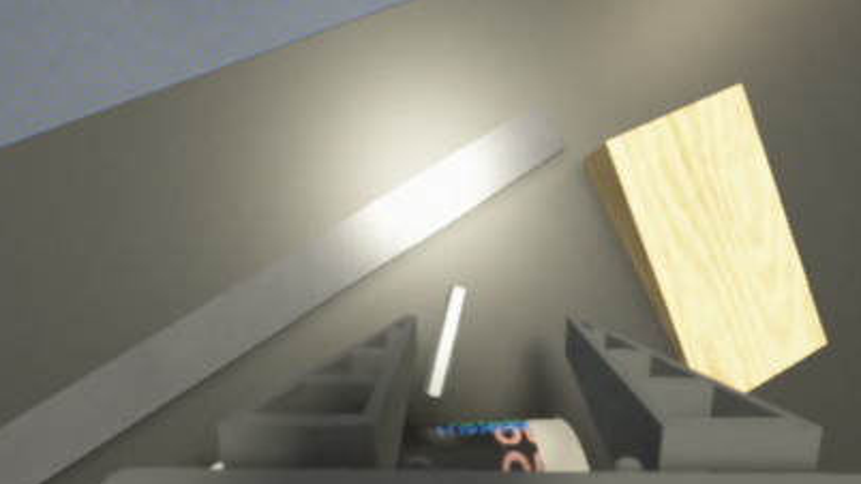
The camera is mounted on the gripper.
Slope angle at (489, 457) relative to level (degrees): 55
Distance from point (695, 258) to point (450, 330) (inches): 4.5
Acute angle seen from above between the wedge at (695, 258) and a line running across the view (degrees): 66
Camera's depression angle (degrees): 84
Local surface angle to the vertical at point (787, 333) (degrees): 79
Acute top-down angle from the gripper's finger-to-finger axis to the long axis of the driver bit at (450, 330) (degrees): 76
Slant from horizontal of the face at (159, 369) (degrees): 0
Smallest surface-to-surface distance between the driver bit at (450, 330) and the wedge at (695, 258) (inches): 3.1
